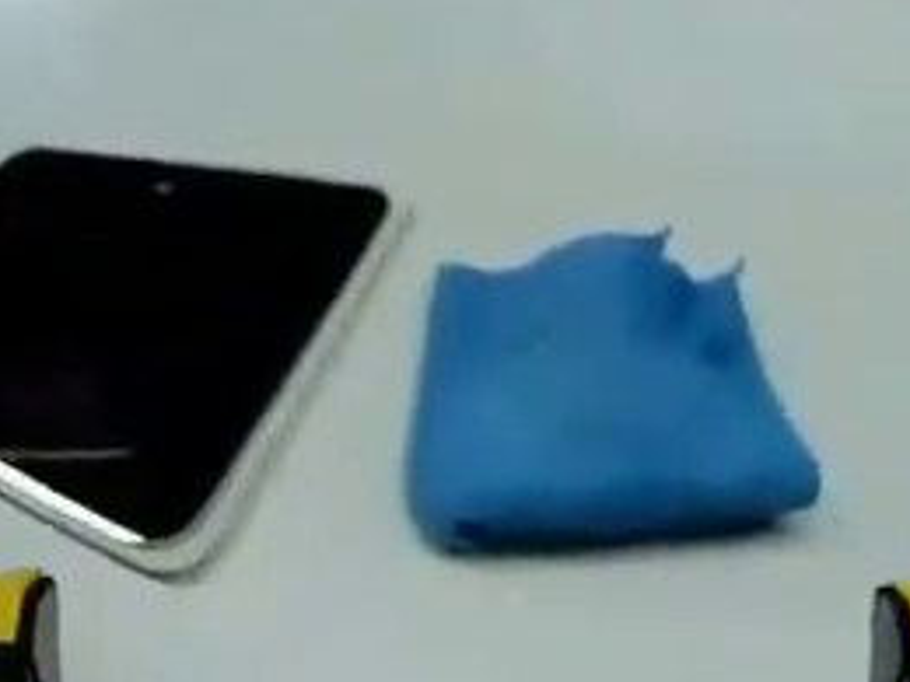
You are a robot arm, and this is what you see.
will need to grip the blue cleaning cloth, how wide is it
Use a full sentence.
In reality, the blue cleaning cloth is 0.094 m wide.
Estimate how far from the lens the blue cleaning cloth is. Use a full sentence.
The depth of the blue cleaning cloth is 0.179 m.
